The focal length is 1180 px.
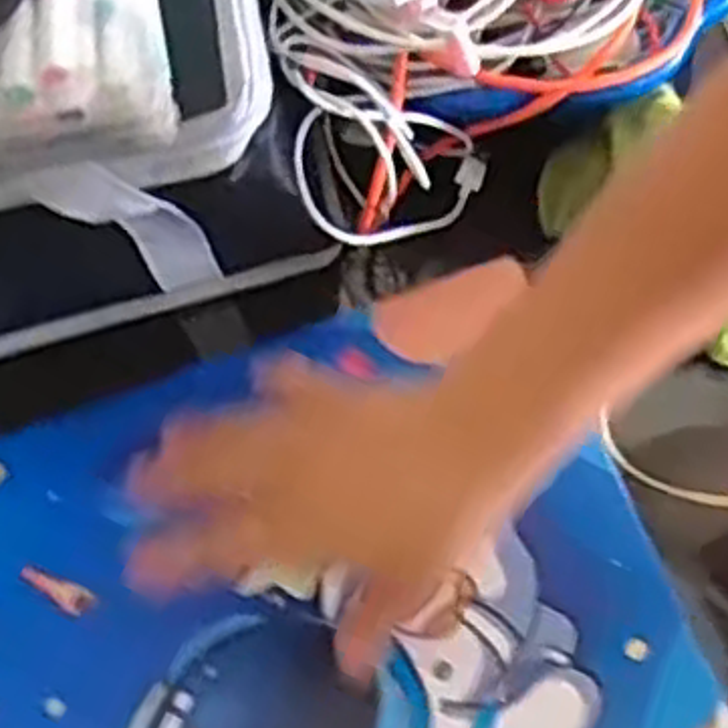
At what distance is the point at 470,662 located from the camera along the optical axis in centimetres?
49.4

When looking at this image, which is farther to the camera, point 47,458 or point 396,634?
point 47,458

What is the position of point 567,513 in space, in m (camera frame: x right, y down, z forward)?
(0.088, 0.062, 0.512)

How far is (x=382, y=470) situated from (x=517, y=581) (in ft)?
0.34

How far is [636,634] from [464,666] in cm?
6.9

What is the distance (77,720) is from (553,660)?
0.625 ft

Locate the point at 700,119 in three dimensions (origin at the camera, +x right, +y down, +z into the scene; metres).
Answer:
(0.103, -0.074, 0.345)

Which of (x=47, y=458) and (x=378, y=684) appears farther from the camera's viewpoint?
(x=47, y=458)

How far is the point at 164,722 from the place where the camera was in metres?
0.51

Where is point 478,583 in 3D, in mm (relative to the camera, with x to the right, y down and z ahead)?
(49, 89, 508)

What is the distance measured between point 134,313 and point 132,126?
189 millimetres

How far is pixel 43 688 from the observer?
0.53m

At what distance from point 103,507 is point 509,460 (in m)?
0.22

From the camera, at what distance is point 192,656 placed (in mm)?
517

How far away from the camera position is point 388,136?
528 millimetres

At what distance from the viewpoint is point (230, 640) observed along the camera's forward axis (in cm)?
51.7

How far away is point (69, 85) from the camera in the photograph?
41.0cm

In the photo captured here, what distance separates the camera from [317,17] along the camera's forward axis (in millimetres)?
558

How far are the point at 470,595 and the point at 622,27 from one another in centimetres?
27.0

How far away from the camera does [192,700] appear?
0.51 m
